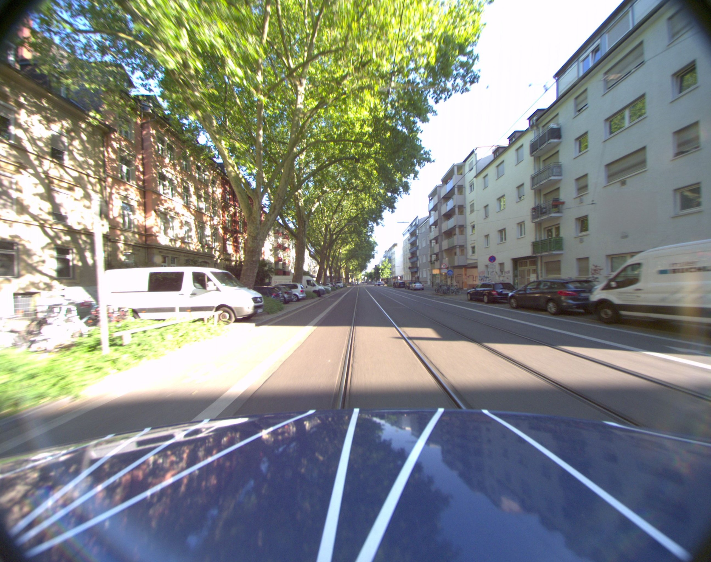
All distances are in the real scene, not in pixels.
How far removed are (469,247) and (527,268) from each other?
1155 cm

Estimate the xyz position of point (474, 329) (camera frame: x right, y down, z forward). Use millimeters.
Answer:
(3954, 1528, 8399)

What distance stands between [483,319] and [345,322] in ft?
19.0

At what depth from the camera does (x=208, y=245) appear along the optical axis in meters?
27.4

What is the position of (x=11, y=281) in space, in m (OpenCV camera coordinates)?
(-17.11, -0.09, 12.36)

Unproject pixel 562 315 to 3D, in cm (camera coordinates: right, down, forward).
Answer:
(938, 146, 1141)

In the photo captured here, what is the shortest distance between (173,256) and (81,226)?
22.2ft

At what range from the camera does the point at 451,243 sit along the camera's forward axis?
119 ft

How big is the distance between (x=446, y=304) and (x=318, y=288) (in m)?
14.8

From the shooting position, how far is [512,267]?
954 inches

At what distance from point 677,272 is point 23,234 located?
26336mm

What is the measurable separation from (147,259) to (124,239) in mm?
2254

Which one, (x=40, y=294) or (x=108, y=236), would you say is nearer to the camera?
(x=40, y=294)

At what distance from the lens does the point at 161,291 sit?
30.9 ft

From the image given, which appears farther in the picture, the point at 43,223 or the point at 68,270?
the point at 68,270

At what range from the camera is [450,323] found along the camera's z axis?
949 cm

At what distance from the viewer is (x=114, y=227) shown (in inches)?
693

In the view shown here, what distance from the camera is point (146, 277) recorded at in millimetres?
9544

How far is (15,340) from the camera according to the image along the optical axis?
547cm

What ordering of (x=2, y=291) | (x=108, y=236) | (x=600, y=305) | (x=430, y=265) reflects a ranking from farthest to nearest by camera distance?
(x=430, y=265), (x=108, y=236), (x=2, y=291), (x=600, y=305)

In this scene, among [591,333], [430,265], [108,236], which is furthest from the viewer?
[430,265]

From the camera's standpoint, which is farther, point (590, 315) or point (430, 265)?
point (430, 265)

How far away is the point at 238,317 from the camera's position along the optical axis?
932 centimetres
